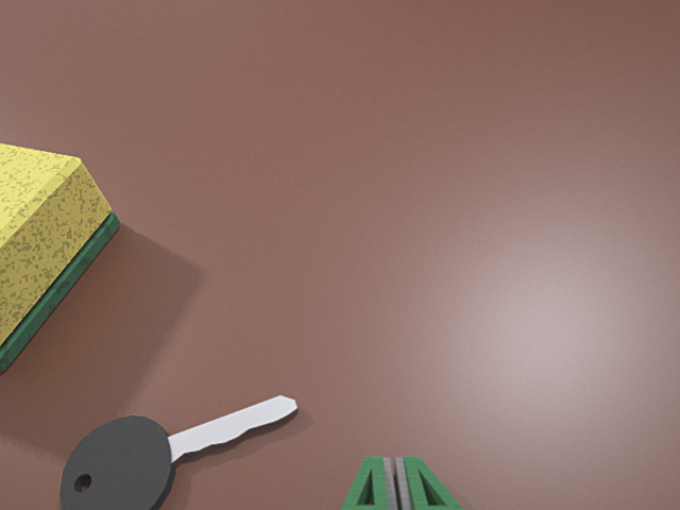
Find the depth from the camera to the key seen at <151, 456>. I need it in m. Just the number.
0.11
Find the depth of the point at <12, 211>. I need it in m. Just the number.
0.13
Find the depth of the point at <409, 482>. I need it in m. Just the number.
0.10
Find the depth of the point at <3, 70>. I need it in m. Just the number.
0.24
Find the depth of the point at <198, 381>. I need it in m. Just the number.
0.13
